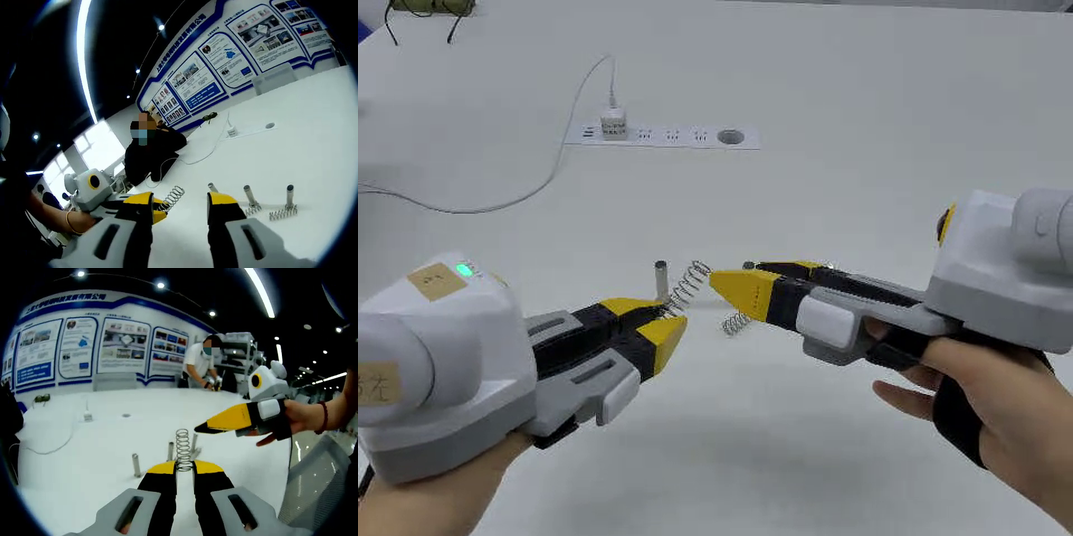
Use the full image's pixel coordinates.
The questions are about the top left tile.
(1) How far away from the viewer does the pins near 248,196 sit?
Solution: Around 15.9 cm.
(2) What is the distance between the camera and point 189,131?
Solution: Around 363.6 cm.
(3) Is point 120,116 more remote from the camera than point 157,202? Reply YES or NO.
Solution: YES.
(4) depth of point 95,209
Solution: Around 13.0 cm.
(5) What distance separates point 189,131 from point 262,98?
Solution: Around 299.3 cm.
